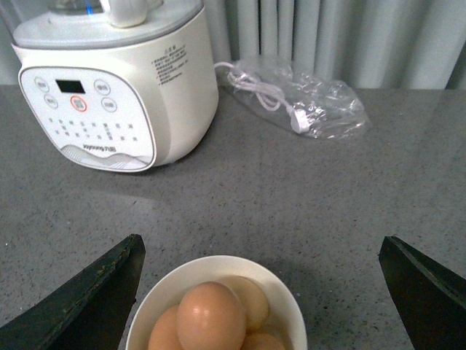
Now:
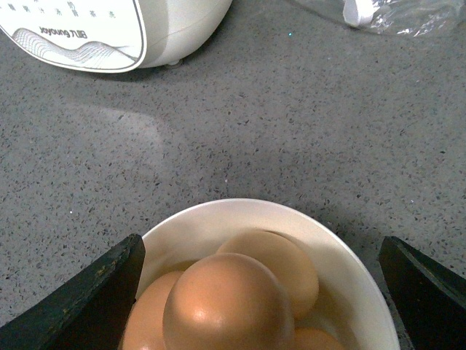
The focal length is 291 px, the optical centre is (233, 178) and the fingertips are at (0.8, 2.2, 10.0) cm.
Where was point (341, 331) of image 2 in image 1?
[283, 336]
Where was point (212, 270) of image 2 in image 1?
[200, 290]
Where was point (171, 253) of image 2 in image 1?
[174, 293]
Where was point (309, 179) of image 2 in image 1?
[267, 242]
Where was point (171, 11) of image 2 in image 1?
[172, 133]
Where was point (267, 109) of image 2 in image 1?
[239, 194]
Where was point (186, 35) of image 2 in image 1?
[181, 145]
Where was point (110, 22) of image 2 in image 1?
[133, 143]
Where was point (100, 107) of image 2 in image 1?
[119, 195]
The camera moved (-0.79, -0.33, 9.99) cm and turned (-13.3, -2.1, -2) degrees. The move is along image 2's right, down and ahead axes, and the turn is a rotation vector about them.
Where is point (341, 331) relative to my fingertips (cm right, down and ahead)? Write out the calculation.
Same point in image 1: (283, 336)
Lens distortion: small
Corrected for the turn = (283, 336) rotated by (13.3, 2.1, 2) degrees = (285, 259)
Parallax in y = 259 - 331 = -72 px
Pixels from centre = 259 - 178 = 81 px
Depth = (focal length · move down - pixels from centre · move ahead) / parallax = (291 · (-0.33) - 81 · 9.99) / (-72) = (-96.03 - 809.19) / (-72) = -905.22 / (-72) = 12.6 cm
Right of the camera = (x - centre x) · depth / focal length = (341 - 233) · 12.6 / 291 = 4.7 cm
Down from the camera = (y - centre y) · depth / focal length = (331 - 178) · 12.6 / 291 = 6.6 cm
From the fingertips = (right, down, depth) - fingertips = (4.7, 6.6, 12.6) - (0.8, 2.2, 10.0) = (3.9, 4.4, 2.6) cm
Would the fingertips close on that exact spot? no
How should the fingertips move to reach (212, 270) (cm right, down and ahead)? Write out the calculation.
Same point in image 1: (200, 290)
Lens distortion: small
Corrected for the turn = (200, 290) rotated by (13.3, 2.1, 2) degrees = (210, 216)
Parallax in y = 216 - 270 = -54 px
Pixels from centre = 216 - 178 = 38 px
Depth = (focal length · move down - pixels from centre · move ahead) / parallax = (291 · (-0.33) - 38 · 9.99) / (-54) = (-96.03 - 379.62) / (-54) = -475.65 / (-54) = 8.8 cm
Right of the camera = (x - centre x) · depth / focal length = (212 - 233) · 8.8 / 291 = -0.6 cm
Down from the camera = (y - centre y) · depth / focal length = (270 - 178) · 8.8 / 291 = 2.8 cm
From the fingertips = (right, down, depth) - fingertips = (-0.6, 2.8, 8.8) - (0.8, 2.2, 10.0) = (-1.4, 0.6, -1.2) cm
Would the fingertips close on that exact spot? yes
